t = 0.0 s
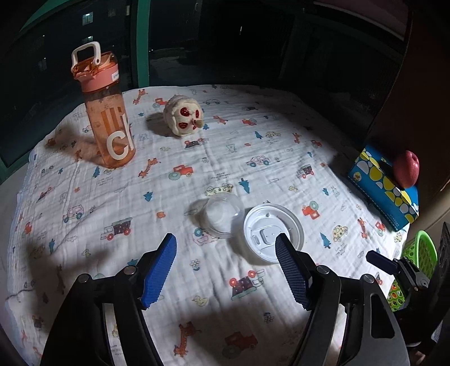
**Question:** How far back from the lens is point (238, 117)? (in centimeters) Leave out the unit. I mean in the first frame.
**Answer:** 44.1

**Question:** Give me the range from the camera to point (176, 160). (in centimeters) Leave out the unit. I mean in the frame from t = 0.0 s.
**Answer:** 31.8

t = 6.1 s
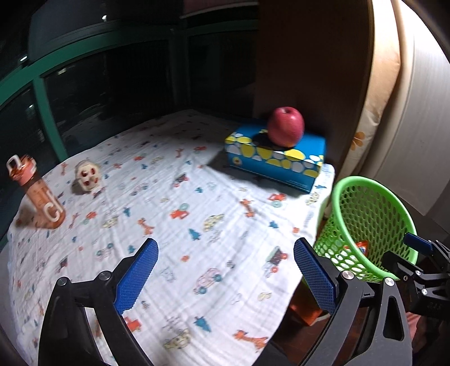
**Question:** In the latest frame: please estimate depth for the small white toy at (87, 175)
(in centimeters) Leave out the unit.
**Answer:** 36.1

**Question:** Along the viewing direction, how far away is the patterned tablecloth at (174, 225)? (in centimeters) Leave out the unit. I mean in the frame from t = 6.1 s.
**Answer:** 32.3

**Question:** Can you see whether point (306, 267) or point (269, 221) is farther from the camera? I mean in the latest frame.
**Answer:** point (269, 221)

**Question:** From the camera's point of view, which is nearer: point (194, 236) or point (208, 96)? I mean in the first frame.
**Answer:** point (194, 236)

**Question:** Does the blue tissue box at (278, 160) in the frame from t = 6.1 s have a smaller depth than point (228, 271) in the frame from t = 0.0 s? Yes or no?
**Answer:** No

